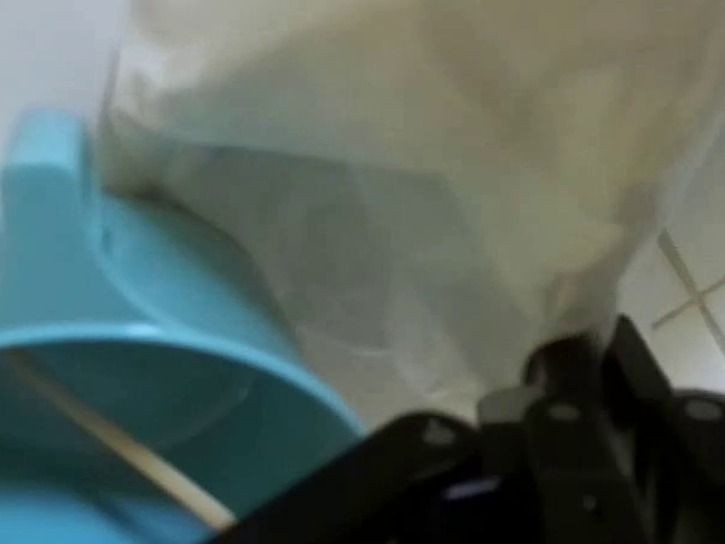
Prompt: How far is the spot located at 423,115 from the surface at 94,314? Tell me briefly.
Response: Around 71 mm, point to point.

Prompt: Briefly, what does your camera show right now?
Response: My black gripper is next to a pale, translucent bag-like item, with a blue container with a handle beside it.

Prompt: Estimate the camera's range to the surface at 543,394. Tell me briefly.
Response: The camera is 133 mm from the surface at 543,394.

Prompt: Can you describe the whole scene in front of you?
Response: A blue container with a handle sits on the left with a thin, light brown stick in its opening, and a large, pale, translucent bag-like item fills much of the middle and top. My black gripper reaches in from the bottom right, close to the lower end of the pale item. White tiles with darker grout lines show at the right, and the picture is rather blurry.

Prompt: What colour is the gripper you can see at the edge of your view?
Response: The gripper is black.

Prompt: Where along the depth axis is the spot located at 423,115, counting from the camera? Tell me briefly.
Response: It's 158 mm away.

